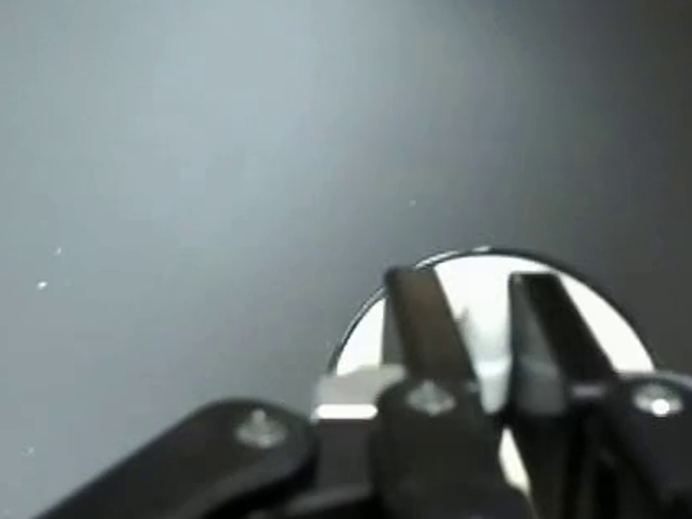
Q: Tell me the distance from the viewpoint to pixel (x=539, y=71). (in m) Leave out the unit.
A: 0.443
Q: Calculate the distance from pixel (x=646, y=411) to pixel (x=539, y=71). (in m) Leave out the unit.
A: 0.327
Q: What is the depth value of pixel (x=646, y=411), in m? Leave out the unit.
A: 0.129
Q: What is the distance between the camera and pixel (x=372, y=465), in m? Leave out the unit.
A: 0.125
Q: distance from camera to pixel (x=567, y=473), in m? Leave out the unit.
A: 0.143
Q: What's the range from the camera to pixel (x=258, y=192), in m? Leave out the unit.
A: 0.420
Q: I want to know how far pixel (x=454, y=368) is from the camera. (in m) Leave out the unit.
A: 0.139
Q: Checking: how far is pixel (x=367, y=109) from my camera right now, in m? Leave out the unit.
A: 0.432
